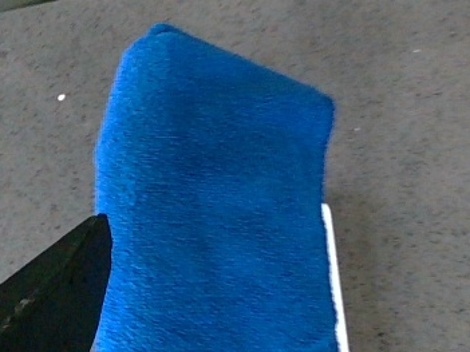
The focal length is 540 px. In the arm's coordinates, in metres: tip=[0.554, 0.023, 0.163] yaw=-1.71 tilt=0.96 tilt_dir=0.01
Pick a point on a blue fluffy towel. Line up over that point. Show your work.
Blue fluffy towel: at (216, 344)
Spot straight below the gripper: (361, 323)
Offset right in the image: about -0.051 m
Offset up in the image: about -0.016 m
Image right, in the arm's axes = (cos(yaw), sin(yaw)) = (cos(-1.71), sin(-1.71)) = (-0.139, -0.990)
Image up, in the arm's axes = (-sin(yaw), cos(yaw)) = (0.990, -0.139)
Move = offset right * image right + offset up * image up = -0.051 * (-0.139, -0.990) + (-0.016) * (0.990, -0.139) = (-0.009, 0.053) m
New position = tip + move = (0.554, 0.023) + (-0.009, 0.053) = (0.545, 0.076) m
Distance to move = sqrt((-0.009)^2 + 0.053^2) = 0.054 m
Lined up already (within 0.02 m)? 0.054 >= 0.02, so no
